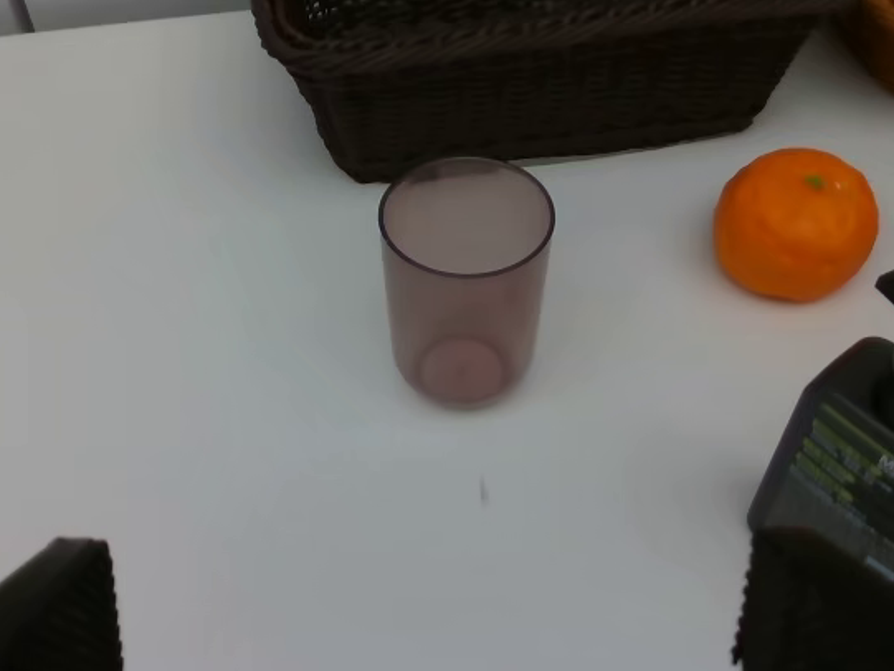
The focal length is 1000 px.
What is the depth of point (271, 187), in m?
0.558
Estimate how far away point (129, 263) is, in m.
0.523
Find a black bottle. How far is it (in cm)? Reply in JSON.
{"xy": [841, 480], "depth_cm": 34.7}
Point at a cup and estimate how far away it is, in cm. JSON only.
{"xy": [466, 222], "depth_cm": 42.8}
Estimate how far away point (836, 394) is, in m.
0.335
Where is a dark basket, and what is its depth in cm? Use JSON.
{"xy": [433, 37], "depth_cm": 46.5}
